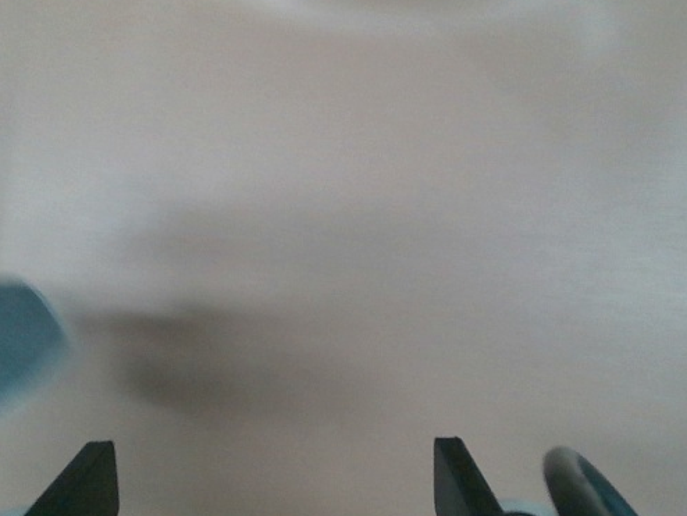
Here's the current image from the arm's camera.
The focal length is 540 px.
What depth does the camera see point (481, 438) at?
I'd say 41.7 cm.
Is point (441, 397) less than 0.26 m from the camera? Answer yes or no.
No.
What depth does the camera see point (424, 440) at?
Approximately 42.4 cm.
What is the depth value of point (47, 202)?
Its depth is about 49.2 cm.
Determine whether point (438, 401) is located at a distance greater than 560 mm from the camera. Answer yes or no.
No.
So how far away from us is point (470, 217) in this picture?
About 42.8 cm.
